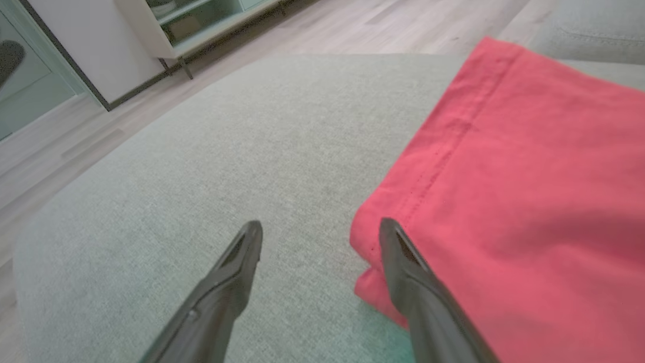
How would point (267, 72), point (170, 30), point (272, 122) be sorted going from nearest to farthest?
point (272, 122) → point (267, 72) → point (170, 30)

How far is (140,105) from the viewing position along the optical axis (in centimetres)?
173.0

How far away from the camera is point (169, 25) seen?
5.870ft

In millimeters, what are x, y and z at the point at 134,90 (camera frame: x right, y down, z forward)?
(-1201, -584, 1865)

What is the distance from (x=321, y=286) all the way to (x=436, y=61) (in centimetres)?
28.7

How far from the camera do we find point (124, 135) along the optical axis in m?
1.478

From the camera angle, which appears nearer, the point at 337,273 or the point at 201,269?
the point at 337,273

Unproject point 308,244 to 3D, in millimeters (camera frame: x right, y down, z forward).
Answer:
(-9, 39, 176)

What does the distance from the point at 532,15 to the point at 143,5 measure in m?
1.781

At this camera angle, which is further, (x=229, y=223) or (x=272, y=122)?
(x=272, y=122)

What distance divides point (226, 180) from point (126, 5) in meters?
1.912

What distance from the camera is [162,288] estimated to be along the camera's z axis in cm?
19.1

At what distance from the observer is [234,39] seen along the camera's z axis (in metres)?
2.172

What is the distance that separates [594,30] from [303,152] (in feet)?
1.327

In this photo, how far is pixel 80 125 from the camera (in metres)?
1.833

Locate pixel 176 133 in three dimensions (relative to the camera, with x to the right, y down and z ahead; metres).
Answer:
(-0.184, -0.060, 0.368)

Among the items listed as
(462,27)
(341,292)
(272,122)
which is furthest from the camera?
(462,27)

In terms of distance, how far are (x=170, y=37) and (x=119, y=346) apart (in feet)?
6.871

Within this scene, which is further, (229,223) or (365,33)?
(365,33)

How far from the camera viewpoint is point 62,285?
9.07 inches

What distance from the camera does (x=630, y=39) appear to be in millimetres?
333

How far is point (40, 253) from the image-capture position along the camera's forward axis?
274 mm

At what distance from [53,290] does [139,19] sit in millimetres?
1854
